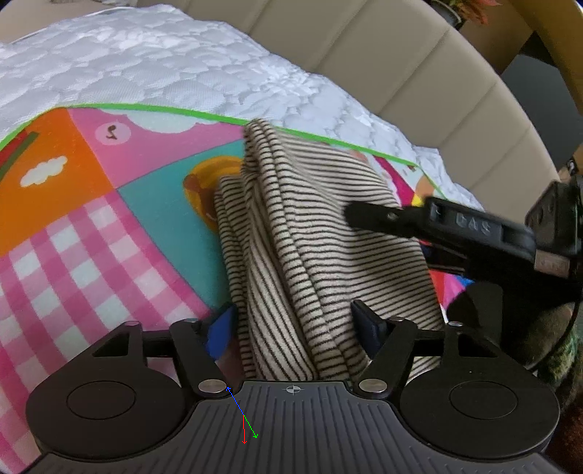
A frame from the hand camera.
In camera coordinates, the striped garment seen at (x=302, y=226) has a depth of 14 cm.
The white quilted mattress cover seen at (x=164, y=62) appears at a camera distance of 28 cm.
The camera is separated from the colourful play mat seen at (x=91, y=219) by 13 cm.
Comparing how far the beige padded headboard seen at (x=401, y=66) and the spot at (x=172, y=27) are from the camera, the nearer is the spot at (x=172, y=27).
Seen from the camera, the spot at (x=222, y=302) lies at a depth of 16 cm.
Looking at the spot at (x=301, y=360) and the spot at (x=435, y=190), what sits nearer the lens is the spot at (x=301, y=360).
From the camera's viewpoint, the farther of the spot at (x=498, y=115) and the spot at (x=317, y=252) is the spot at (x=498, y=115).
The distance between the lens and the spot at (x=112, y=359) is 6 cm.
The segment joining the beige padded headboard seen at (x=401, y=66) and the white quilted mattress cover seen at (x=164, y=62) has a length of 50 cm.
